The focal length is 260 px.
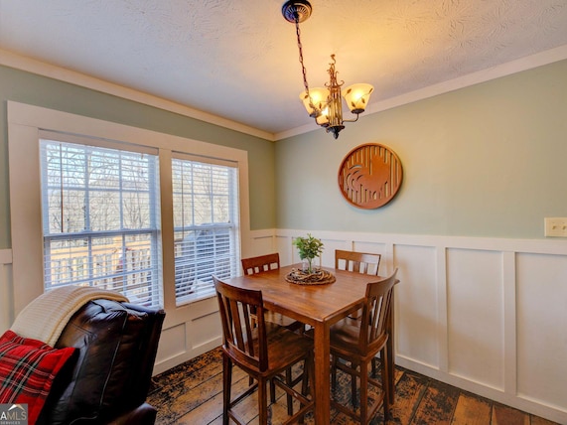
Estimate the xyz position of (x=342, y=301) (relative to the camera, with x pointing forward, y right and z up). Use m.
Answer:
(1.54, 0.35, -0.53)

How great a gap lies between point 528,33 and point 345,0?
118cm

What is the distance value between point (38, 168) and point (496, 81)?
326 cm

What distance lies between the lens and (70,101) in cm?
184

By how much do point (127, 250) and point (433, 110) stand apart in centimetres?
281

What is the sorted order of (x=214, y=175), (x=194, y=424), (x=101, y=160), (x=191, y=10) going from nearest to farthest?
1. (x=191, y=10)
2. (x=194, y=424)
3. (x=101, y=160)
4. (x=214, y=175)

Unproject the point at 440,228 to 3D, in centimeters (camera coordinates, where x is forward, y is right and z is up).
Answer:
(213, 130, -14)

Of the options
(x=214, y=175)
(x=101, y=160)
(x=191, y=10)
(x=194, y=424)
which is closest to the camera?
(x=191, y=10)

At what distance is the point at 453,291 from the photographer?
2.07m

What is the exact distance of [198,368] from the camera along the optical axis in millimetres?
2302

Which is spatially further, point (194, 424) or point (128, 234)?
point (128, 234)

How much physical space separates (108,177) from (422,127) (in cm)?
262

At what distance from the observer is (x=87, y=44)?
1.55m

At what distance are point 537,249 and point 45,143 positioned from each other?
344 cm

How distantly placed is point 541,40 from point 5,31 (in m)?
3.15

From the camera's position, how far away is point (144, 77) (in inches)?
76.5

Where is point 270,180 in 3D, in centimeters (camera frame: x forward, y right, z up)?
(336, -17, 42)

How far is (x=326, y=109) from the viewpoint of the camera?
1.52 meters

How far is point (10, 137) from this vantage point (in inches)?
63.5

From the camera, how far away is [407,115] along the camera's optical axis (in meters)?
2.28

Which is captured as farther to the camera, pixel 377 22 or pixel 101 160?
pixel 101 160

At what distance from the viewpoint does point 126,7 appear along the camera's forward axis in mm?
1278

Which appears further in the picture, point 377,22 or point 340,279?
point 340,279
